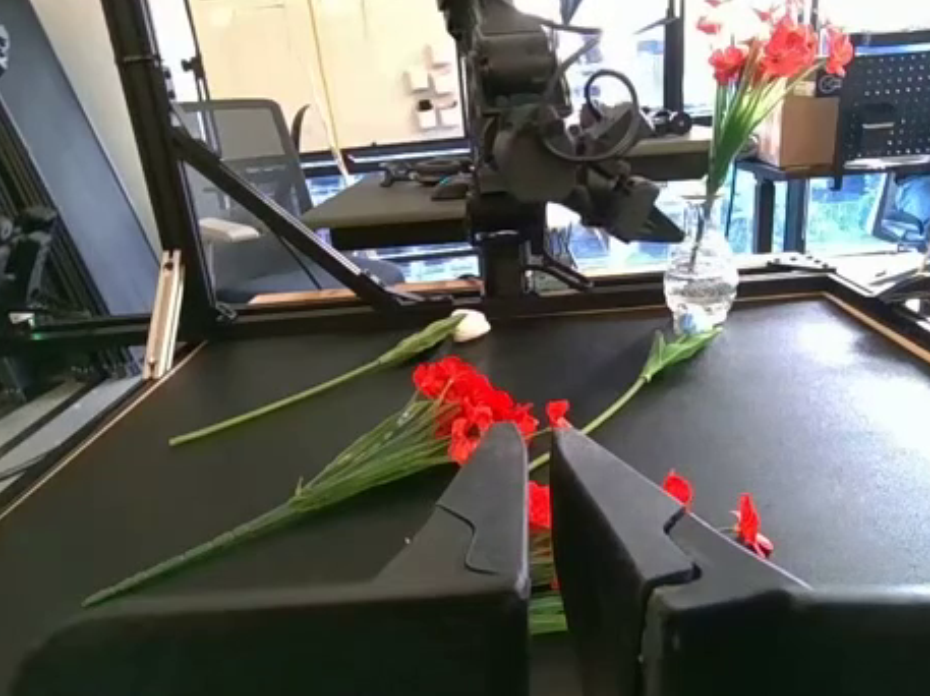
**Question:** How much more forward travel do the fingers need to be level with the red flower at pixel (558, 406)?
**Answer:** 0.36 m along the approach axis.

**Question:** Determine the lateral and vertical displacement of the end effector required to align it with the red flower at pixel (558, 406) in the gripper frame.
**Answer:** Move 0.03 m right and 0.17 m down.

